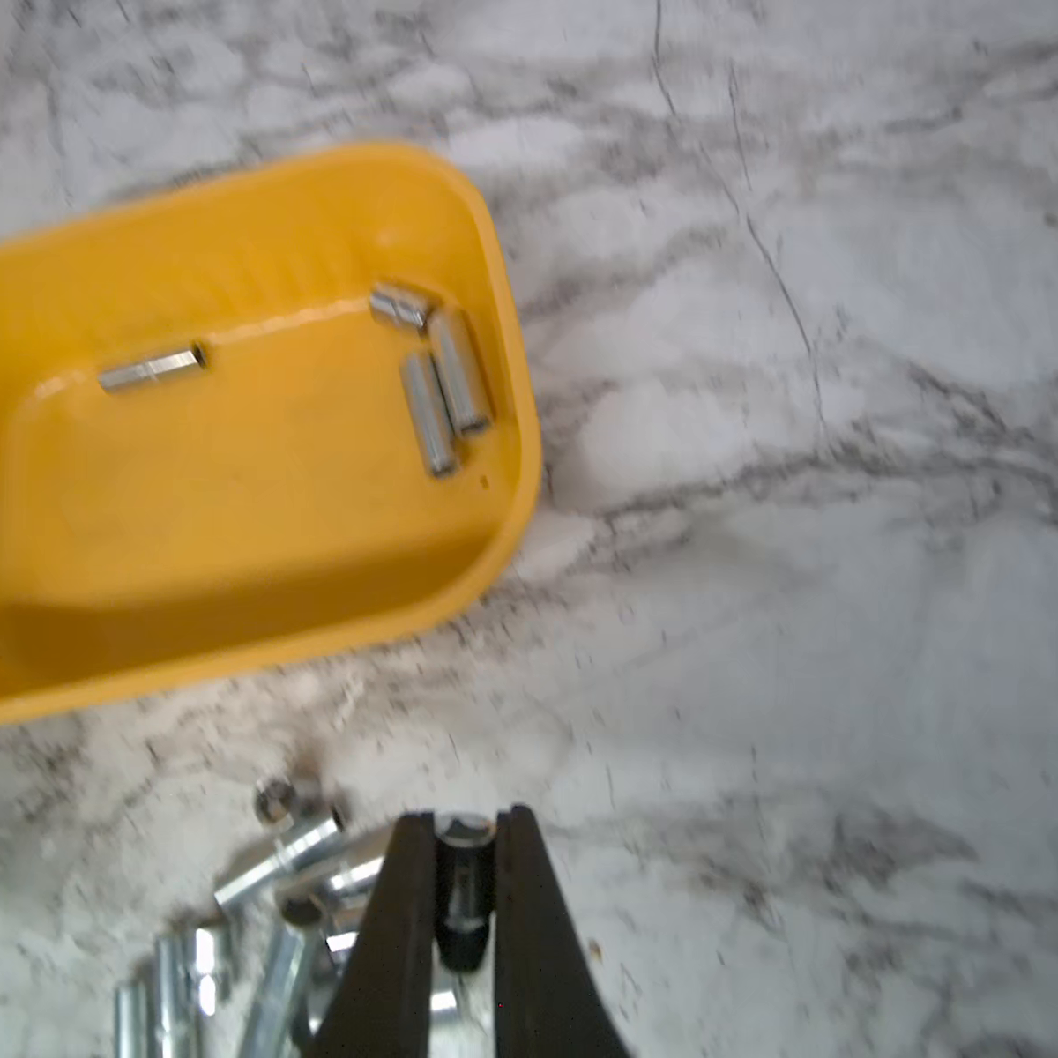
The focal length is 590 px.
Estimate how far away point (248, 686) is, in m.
0.227
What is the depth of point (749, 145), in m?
0.270
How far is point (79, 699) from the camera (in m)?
0.166
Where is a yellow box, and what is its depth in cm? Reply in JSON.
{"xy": [63, 545], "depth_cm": 25.5}
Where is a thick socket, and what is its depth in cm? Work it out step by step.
Pixel: (303, 843)
Endpoints: (214, 895), (341, 819)
Size in pixels = √((341 − 214)² + (895 − 819)²) = 148 px
Actual size ≈ 5.2 cm
Distance = focal length × actual size / size in pixels = 590 × 5.2 / 148 = 20.7 cm
